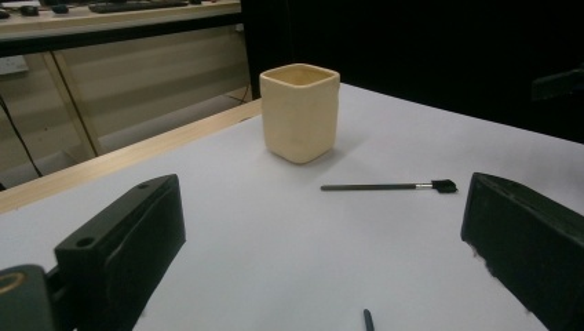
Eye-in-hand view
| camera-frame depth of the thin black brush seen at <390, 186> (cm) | 35.5 |
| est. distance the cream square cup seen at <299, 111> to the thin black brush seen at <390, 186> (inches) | 5.5 |
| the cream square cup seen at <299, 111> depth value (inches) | 13.8 |
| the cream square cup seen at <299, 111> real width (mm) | 99 |
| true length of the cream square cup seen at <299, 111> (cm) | 14.0 |
